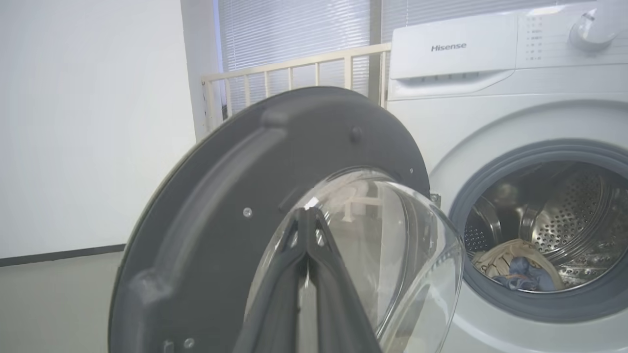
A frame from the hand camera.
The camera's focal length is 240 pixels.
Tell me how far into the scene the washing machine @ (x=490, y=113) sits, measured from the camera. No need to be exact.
0.37 meters

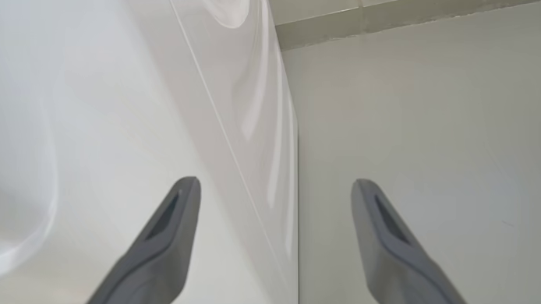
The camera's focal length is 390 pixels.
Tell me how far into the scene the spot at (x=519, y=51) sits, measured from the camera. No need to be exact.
0.74 meters

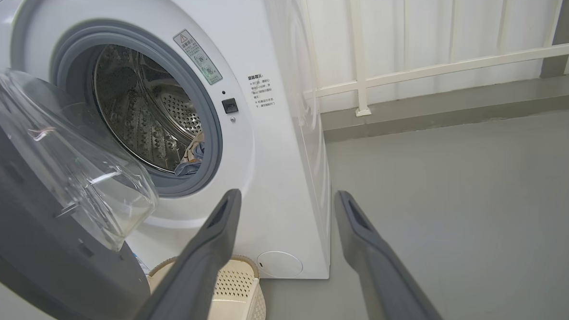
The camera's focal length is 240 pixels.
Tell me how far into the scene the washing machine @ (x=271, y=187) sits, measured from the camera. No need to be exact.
0.41 meters

